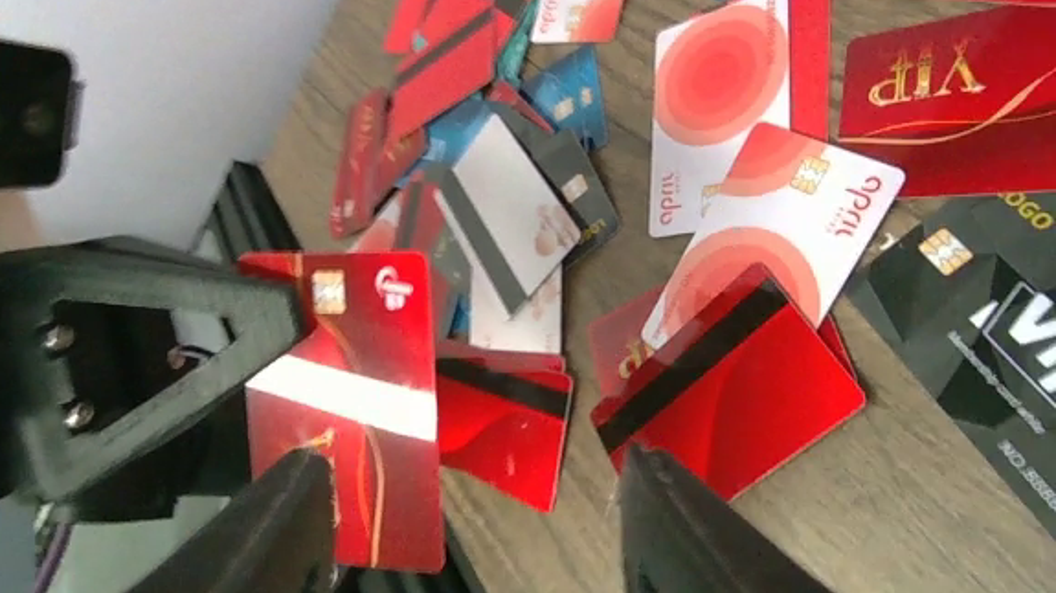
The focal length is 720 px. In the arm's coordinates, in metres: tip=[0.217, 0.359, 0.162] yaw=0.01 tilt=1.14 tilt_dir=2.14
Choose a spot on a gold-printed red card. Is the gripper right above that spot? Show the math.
Gold-printed red card: pixel (952, 96)
Spot straight below the gripper: (910, 530)
Error right in the picture ≈ 0.040 m
Error up in the picture ≈ 0.111 m
Picture right, in the arm's axes = (cos(yaw), sin(yaw)) = (cos(0.01), sin(0.01)) = (1.000, 0.010)
Picture up, in the arm's axes = (-sin(yaw), cos(yaw)) = (-0.010, 1.000)
Move = error right · picture right + error up · picture up = 0.040 · (1.000, 0.010) + 0.111 · (-0.010, 1.000) = (0.039, 0.111) m
New position = tip + move = (0.217, 0.359) + (0.039, 0.111) = (0.256, 0.470) m
Distance to move = √(0.039² + 0.111²) = 0.118 m
Lined up (within 0.02 m)? 0.118 ≥ 0.02, so no
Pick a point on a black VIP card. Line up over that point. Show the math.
Black VIP card: pixel (959, 296)
Spot straight below the gripper: (910, 530)
Error right in the picture ≈ 0.027 m
Error up in the picture ≈ 0.056 m
Picture right, in the arm's axes = (cos(yaw), sin(yaw)) = (cos(0.01), sin(0.01)) = (1.000, 0.010)
Picture up, in the arm's axes = (-sin(yaw), cos(yaw)) = (-0.010, 1.000)
Move = error right · picture right + error up · picture up = 0.027 · (1.000, 0.010) + 0.056 · (-0.010, 1.000) = (0.026, 0.056) m
New position = tip + move = (0.217, 0.359) + (0.026, 0.056) = (0.243, 0.415) m
Distance to move = √(0.026² + 0.056²) = 0.062 m
Lined up before the move (within 0.02 m)? 0.062 ≥ 0.02, so no
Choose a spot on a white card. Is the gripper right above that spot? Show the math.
White card: pixel (722, 63)
Spot straight below the gripper: (910, 530)
Error right in the picture ≈ -0.023 m
Error up in the picture ≈ 0.158 m
Picture right, in the arm's axes = (cos(yaw), sin(yaw)) = (cos(0.01), sin(0.01)) = (1.000, 0.010)
Picture up, in the arm's axes = (-sin(yaw), cos(yaw)) = (-0.010, 1.000)
Move = error right · picture right + error up · picture up = -0.023 · (1.000, 0.010) + 0.158 · (-0.010, 1.000) = (-0.025, 0.158) m
New position = tip + move = (0.217, 0.359) + (-0.025, 0.158) = (0.192, 0.517) m
Distance to move = √((-0.025)² + 0.158²) = 0.160 m
Lined up (within 0.02 m)? 0.160 ≥ 0.02, so no
